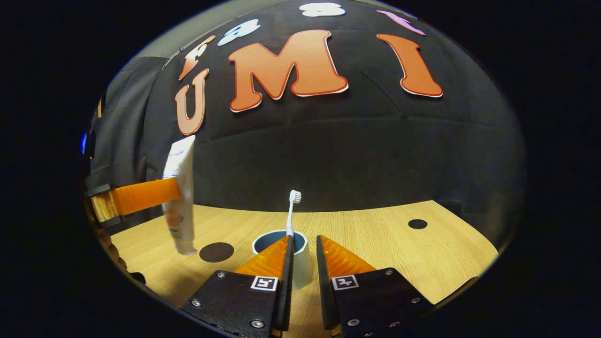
**Question:** Between the cup seen at <300, 263> and pixel <358, 270>, which is at greater depth?
[A] the cup seen at <300, 263>
[B] pixel <358, 270>
**Answer:** [A]

**Question:** Which one is closer to the lens, pixel <285, 272> or the counter seen at <375, 243>, in this image?
[A] the counter seen at <375, 243>
[B] pixel <285, 272>
**Answer:** [B]

**Question:** From the camera's point of view, which is nearer: pixel <198, 211> or pixel <401, 86>?
[A] pixel <401, 86>
[B] pixel <198, 211>
**Answer:** [A]

**Question:** In this picture, how far from the camera is the coaster seen at <216, 252>?
[A] 9.3 centimeters
[B] 25.9 centimeters
[C] 15.6 centimeters
**Answer:** [B]

**Question:** How far does pixel <242, 92> lie from the point of view of this shot?
[A] 17.8 centimeters
[B] 4.2 centimeters
[C] 36.6 centimeters
[D] 8.6 centimeters
**Answer:** [C]

**Question:** Find the distance between pixel <410, 106> and the camera.
[A] 52.9 centimeters
[B] 28.0 centimeters
[C] 14.8 centimeters
[D] 7.8 centimeters
**Answer:** [B]

**Question:** Give the depth of pixel <412, 221> relative to the camera.
[A] 28.0 centimeters
[B] 18.9 centimeters
[C] 41.5 centimeters
**Answer:** [A]

**Question:** Distance of the coaster seen at <216, 252> relative to the counter seen at <375, 243>?
[A] 94.3 centimeters
[B] 57.4 centimeters
[C] 21.3 centimeters
[D] 34.9 centimeters
**Answer:** [D]

